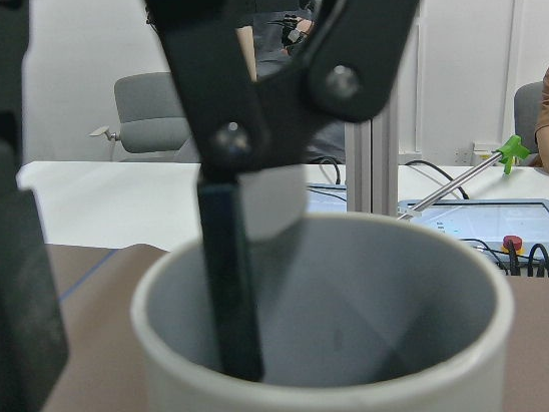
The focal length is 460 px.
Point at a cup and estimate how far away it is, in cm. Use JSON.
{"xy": [385, 316], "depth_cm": 14.2}
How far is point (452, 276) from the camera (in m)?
0.12
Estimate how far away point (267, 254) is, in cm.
14.0
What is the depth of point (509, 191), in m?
1.05
